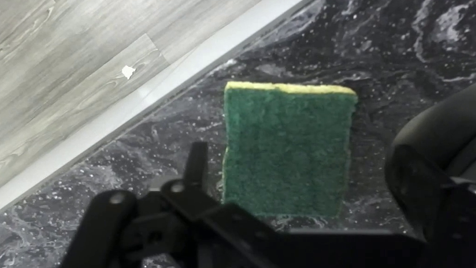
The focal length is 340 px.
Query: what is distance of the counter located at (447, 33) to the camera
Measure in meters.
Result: Its depth is about 0.178 m.
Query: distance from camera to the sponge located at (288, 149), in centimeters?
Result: It's about 18.5 cm away.
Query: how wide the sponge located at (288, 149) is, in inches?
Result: Close to 2.7 in.
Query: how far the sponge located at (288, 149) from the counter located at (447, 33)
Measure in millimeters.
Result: 103 mm or so.
